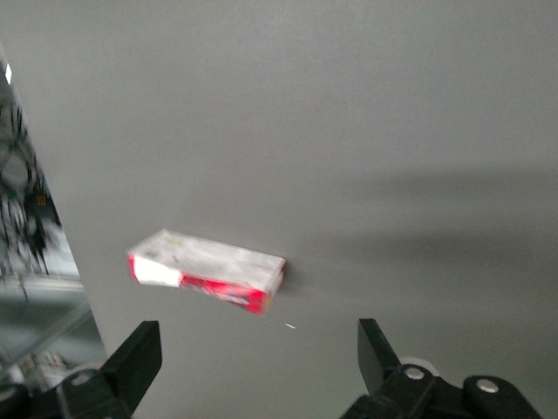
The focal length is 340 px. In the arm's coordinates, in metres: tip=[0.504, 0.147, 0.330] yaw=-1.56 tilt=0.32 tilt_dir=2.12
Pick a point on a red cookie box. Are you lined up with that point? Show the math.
Red cookie box: pixel (208, 270)
Going straight down, the gripper lands at: (337, 176)
Gap right in the picture ~ -0.166 m
Gap up in the picture ~ -0.128 m
Picture right, in the arm's axes = (cos(yaw), sin(yaw)) = (cos(-1.56), sin(-1.56)) = (0.011, -1.000)
Picture up, in the arm's axes = (-sin(yaw), cos(yaw)) = (1.000, 0.011)
Move = gap right * picture right + gap up * picture up = -0.166 * (0.011, -1.000) + (-0.128) * (1.000, 0.011) = (-0.130, 0.165) m
New position = tip + move = (0.504, 0.147) + (-0.130, 0.165) = (0.374, 0.312) m
Length of the move = sqrt((-0.130)**2 + 0.165**2) = 0.210 m
Lined up (within 0.02 m)? 0.210 >= 0.02, so no
